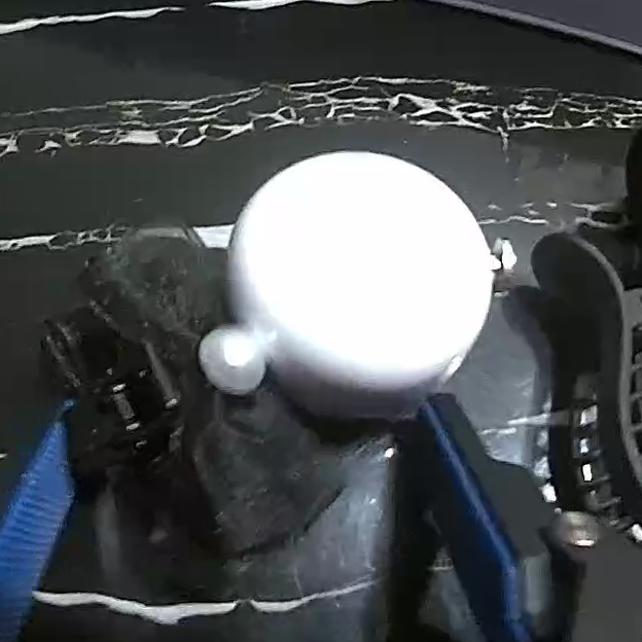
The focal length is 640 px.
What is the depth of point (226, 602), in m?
0.11
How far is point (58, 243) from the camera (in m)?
0.15
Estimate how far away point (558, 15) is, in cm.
19.1
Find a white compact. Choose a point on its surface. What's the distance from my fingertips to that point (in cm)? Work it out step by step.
Where the fingertips would meet: at (256, 406), depth ≈ 13.1 cm
White compact: at (359, 281), depth ≈ 11.2 cm
Ahead = object depth - fingertip depth = 11.2 - 13.1 = -1.9 cm
Right of the fingertips ≈ 1.8 cm
Down from the fingertips ≈ -2.8 cm
Total distance = √(ahead² + right² + down²) = √((-1.9)² + 1.8² + (-2.8)²) = 3.8 cm
